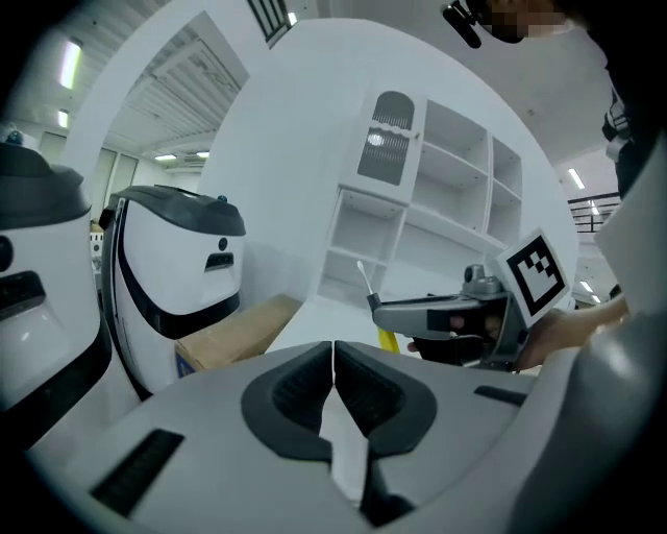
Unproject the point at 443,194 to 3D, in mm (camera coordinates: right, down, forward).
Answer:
(694, -434, 828)

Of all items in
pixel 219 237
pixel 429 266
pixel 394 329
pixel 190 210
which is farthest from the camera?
pixel 429 266

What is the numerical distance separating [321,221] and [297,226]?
153 mm

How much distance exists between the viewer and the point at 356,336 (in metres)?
0.524

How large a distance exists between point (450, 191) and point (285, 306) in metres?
1.210

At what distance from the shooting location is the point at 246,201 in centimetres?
97.0

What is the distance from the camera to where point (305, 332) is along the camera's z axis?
0.466m

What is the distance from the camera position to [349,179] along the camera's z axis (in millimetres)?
619

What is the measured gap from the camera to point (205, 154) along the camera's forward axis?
2.409m

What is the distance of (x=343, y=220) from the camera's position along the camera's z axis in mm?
894

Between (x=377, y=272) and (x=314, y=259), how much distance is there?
0.388 meters

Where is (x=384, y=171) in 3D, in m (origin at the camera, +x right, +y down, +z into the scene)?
(0.219, -0.394, 0.604)

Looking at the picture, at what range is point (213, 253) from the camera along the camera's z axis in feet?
1.752

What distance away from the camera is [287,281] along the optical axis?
0.984 meters

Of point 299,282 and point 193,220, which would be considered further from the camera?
point 299,282

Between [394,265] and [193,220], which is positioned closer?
[193,220]

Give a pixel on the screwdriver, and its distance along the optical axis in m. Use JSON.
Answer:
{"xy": [388, 340], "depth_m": 0.160}

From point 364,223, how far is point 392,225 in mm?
174
